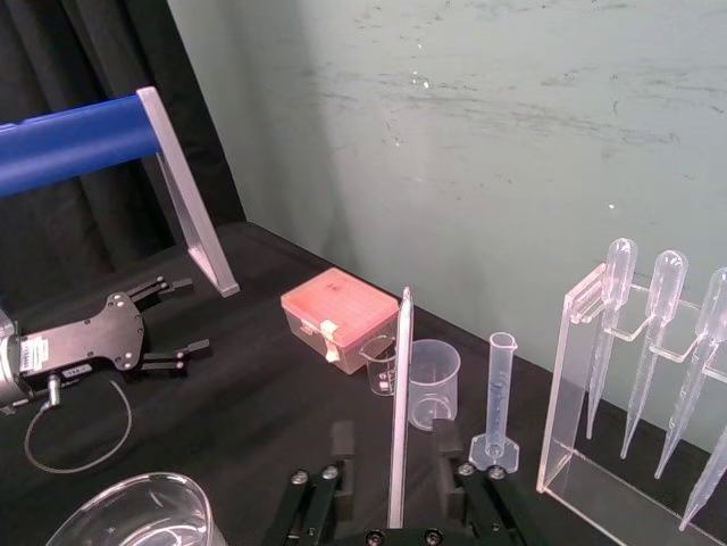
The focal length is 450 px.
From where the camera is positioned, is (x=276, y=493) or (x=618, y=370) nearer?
(x=276, y=493)

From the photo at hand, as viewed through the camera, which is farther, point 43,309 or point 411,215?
point 411,215

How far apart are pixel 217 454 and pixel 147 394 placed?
0.14 m

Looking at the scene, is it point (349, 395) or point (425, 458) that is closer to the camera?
point (425, 458)

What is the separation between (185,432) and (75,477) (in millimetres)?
103

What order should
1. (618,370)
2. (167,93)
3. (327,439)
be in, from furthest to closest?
1. (167,93)
2. (618,370)
3. (327,439)

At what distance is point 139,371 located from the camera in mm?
389

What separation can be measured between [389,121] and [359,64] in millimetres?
117

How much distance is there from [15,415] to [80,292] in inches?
10.09

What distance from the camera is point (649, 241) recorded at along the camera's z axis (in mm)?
575

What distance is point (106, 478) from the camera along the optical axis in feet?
1.35

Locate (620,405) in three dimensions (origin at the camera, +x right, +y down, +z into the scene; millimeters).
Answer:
(387, 192, 679)

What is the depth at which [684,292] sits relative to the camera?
567mm

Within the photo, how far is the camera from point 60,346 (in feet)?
1.26

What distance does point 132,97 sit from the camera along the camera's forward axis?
1.775 ft

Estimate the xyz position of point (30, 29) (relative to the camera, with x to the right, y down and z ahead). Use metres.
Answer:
(-0.637, -0.474, 0.839)

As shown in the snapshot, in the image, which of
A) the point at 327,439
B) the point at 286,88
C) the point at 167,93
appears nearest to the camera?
the point at 327,439

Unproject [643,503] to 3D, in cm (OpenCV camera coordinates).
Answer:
(20.2, 16.3, 32.5)

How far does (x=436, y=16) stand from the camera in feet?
2.15

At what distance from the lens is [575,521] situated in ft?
1.07

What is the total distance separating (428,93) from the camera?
0.73 meters

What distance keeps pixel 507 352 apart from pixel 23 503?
1.466 ft

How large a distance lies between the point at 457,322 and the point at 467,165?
14.13 inches
